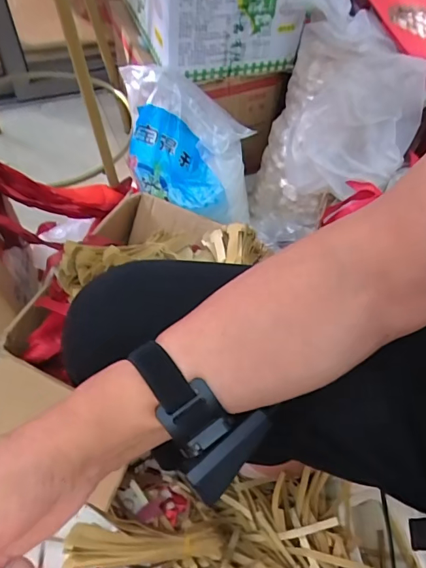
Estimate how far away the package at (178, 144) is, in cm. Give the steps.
Endpoints: (122, 68), (247, 222)
Actual size ≈ 39.8 cm
Apparent size = √((247 - 122)² + (222 - 68)²) = 198 px
Focal length ≈ 430 px
Distance = focal length × actual size / apparent size = 430 × 39.8 / 198 = 86.4 cm
